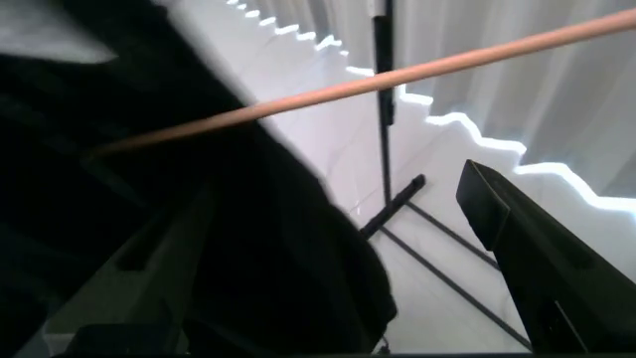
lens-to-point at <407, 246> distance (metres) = 1.15
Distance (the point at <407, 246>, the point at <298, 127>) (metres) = 0.79
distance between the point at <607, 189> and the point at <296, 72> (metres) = 1.49
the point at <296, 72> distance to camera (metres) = 1.85
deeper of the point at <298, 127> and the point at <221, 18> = point at <221, 18>
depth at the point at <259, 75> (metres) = 1.92
